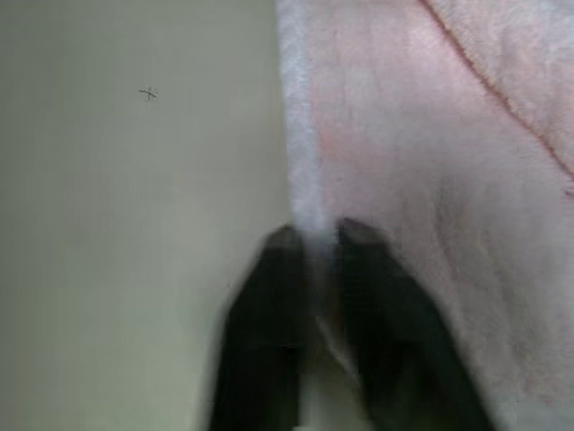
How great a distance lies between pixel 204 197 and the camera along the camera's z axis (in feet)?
0.34

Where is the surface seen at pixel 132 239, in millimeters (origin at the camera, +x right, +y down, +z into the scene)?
(-44, 7, 102)

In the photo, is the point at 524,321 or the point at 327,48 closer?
the point at 524,321

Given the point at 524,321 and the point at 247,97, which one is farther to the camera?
the point at 247,97

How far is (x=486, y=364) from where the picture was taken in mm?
82

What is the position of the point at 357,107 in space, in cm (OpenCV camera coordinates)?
(2.2, -3.3, 10.8)

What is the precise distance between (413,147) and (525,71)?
1.56 inches

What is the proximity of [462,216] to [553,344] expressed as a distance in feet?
0.12

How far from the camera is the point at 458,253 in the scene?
9.3 cm

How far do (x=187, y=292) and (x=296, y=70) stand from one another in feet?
0.25

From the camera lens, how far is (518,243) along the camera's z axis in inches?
3.61

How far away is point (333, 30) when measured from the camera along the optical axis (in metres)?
0.12

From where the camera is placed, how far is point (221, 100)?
11.4 cm

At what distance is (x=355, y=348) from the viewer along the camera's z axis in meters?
0.07

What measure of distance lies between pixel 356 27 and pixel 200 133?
0.205 feet

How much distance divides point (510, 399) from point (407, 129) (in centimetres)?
7.3

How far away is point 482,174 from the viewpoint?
0.10 meters

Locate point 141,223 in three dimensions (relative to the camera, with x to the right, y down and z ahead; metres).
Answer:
(-0.042, 0.002, 0.103)

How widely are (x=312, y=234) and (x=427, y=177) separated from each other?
0.04 metres

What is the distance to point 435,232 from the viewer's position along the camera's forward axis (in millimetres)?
96
